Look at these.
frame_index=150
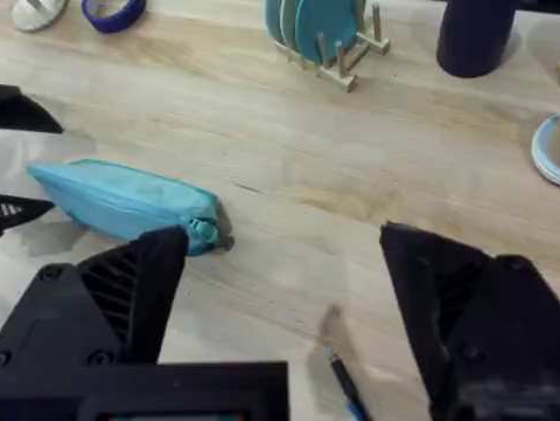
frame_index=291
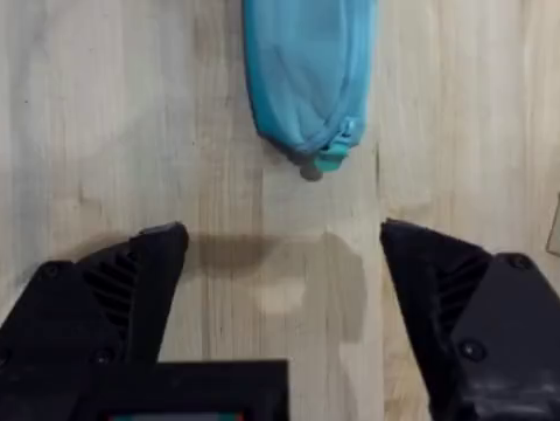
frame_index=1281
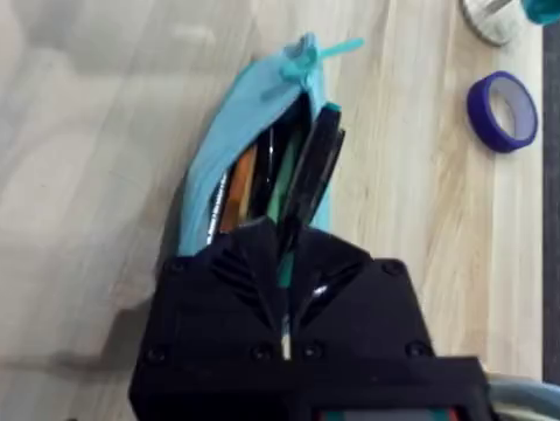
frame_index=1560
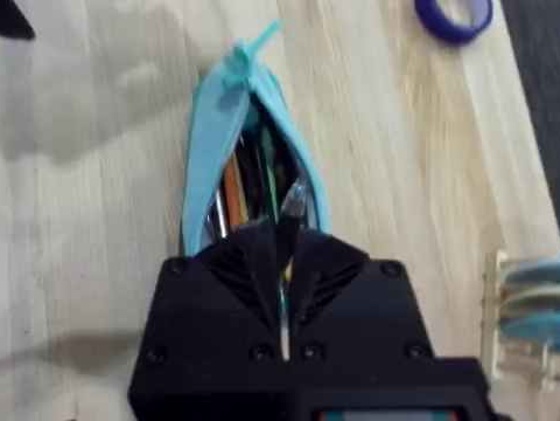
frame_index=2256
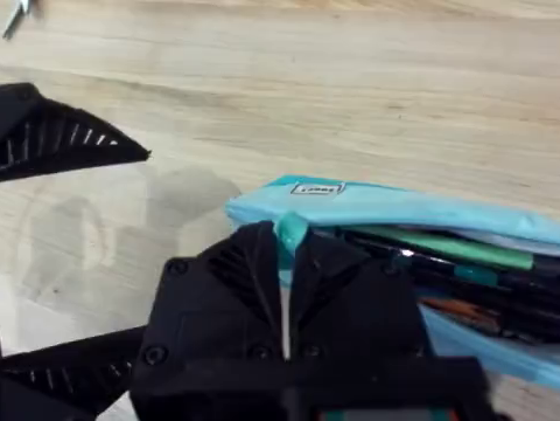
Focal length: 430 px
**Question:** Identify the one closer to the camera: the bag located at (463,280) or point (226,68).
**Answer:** the bag located at (463,280)

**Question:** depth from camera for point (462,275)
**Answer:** 21.3cm

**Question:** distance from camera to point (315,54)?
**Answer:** 36.2cm

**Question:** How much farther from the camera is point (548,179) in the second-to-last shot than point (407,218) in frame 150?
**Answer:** 127.4cm

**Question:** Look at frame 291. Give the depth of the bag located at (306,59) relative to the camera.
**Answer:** 22.9cm

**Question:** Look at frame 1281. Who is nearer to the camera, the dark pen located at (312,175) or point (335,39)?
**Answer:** the dark pen located at (312,175)

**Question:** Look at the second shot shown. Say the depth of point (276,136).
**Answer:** 28.5cm

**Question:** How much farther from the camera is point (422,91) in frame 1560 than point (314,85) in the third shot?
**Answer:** 18.5cm

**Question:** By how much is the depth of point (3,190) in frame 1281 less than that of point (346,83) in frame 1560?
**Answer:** 17.2cm

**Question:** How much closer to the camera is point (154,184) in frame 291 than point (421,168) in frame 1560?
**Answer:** 17.1cm

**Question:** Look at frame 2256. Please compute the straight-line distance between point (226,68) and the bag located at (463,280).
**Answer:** 28.0cm

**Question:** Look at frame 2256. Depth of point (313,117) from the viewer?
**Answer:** 34.8cm

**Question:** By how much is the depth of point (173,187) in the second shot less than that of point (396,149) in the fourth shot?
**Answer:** 16.2cm

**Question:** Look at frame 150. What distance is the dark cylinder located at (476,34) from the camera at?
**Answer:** 44.2cm

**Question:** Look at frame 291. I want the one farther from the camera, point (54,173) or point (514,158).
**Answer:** point (514,158)

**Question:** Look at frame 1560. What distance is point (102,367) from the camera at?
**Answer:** 32.5cm

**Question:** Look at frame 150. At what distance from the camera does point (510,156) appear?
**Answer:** 45.4cm

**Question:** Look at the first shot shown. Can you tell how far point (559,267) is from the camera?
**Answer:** 40.6cm

